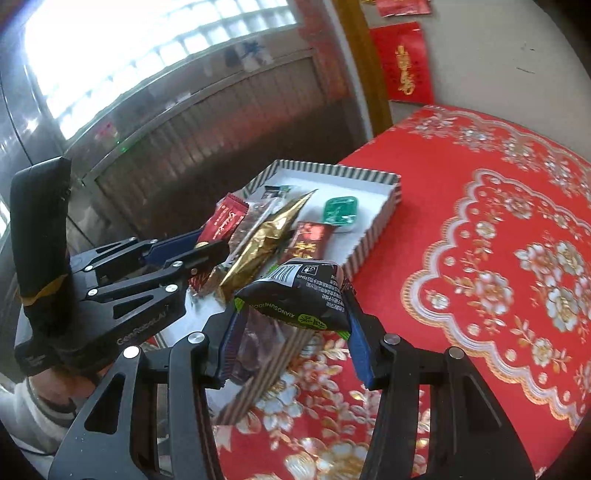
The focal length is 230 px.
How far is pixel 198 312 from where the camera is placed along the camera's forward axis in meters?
0.258

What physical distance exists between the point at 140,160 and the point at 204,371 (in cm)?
45.7

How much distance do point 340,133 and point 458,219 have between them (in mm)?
516

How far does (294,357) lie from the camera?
186 millimetres

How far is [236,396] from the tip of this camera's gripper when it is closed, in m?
0.096

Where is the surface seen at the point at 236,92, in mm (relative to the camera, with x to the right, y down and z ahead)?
(-123, -329, 412)

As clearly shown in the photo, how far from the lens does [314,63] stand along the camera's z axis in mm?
469

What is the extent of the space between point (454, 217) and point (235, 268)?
26.5 cm

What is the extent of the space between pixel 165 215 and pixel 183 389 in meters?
0.479

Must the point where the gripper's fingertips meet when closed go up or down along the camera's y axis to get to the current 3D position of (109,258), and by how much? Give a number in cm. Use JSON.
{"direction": "up", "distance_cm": 2.4}

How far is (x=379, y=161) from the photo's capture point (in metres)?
0.346

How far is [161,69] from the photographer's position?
0.970 ft

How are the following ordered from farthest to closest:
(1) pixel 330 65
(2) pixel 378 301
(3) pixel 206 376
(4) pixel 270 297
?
(1) pixel 330 65
(2) pixel 378 301
(4) pixel 270 297
(3) pixel 206 376

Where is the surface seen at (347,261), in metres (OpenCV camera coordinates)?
(0.048, 0.017, 0.196)

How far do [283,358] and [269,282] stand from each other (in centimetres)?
10.8

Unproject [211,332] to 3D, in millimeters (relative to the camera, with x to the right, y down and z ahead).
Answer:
(-32, 36, 81)

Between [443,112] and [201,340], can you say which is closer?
[201,340]

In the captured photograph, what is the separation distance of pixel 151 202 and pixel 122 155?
125mm

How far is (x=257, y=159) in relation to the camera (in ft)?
1.710

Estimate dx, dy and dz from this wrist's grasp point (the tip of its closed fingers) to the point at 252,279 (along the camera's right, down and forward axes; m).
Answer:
(-0.048, 0.008, 0.134)

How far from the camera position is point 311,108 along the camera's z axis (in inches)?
21.13

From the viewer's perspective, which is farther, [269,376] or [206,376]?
[269,376]

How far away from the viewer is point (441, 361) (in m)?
0.063

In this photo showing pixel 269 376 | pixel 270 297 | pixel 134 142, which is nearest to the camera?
pixel 270 297

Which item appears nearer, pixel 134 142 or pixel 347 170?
pixel 347 170

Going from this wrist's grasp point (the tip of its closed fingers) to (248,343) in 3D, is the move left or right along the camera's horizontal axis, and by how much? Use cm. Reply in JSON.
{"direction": "left", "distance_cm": 3.3}

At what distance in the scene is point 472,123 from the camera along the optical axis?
13.56 inches
